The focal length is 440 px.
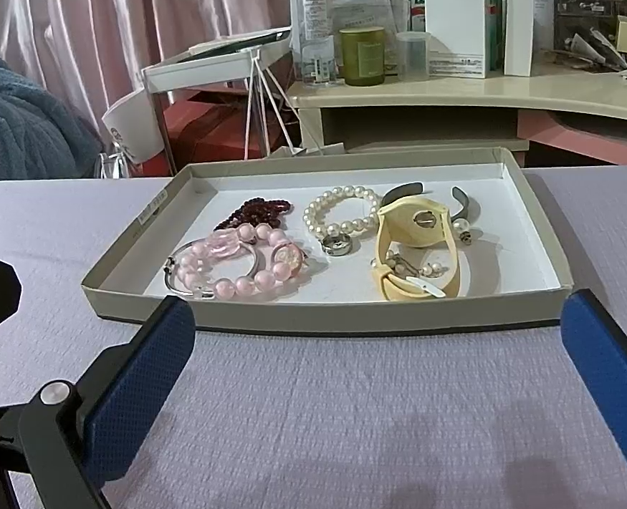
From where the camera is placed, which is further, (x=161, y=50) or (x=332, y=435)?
(x=161, y=50)

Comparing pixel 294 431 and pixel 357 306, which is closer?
pixel 294 431

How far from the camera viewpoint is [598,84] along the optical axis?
59.1 cm

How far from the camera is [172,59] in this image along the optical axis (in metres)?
0.756

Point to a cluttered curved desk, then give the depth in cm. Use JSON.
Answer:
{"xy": [524, 92], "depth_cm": 59.9}

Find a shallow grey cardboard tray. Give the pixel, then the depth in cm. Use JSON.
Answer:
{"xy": [323, 314], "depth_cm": 22.9}

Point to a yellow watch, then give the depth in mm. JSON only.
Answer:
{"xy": [416, 250], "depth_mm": 293}

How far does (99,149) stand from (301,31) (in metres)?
0.781

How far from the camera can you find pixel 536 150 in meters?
0.661

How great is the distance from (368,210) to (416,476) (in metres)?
0.222

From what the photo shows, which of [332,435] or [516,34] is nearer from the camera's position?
[332,435]

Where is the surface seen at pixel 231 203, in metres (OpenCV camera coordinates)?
(-0.073, -0.043, 0.388)

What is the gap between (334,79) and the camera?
710mm

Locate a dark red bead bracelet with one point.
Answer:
[255, 212]

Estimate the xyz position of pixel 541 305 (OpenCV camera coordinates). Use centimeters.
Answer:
(11.4, 3.0, 20.5)

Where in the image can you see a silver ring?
(339, 246)

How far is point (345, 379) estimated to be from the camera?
8.55 inches

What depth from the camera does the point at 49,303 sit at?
11.79 inches

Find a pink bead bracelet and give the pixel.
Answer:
(244,268)

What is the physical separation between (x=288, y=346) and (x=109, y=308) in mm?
121

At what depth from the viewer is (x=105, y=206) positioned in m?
0.424

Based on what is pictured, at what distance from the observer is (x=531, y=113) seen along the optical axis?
24.47 inches

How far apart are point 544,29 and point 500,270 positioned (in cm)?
74.5
